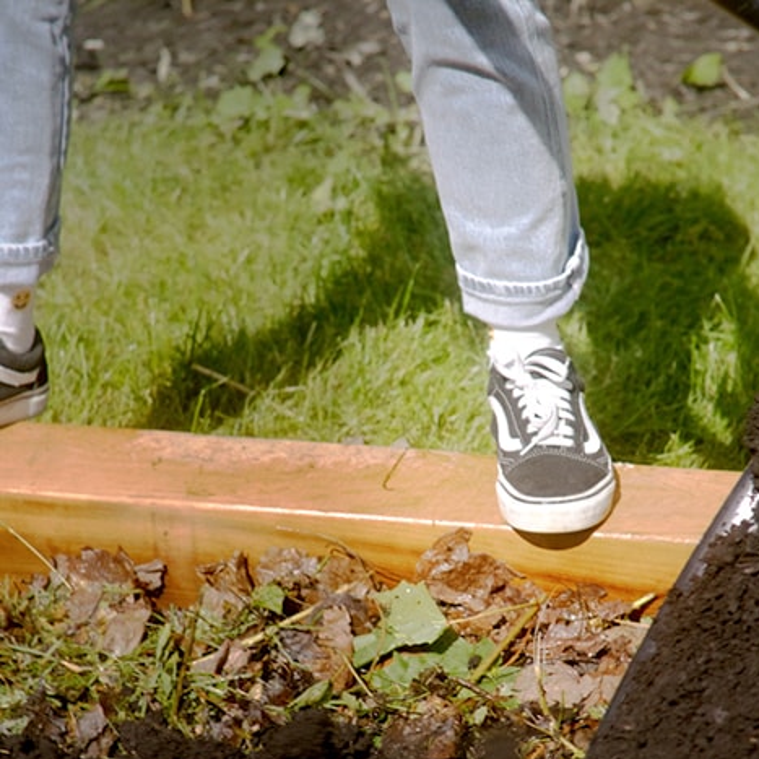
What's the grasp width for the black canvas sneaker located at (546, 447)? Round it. Approx. 9 centimetres.
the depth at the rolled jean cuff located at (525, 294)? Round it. Approx. 148 centimetres.
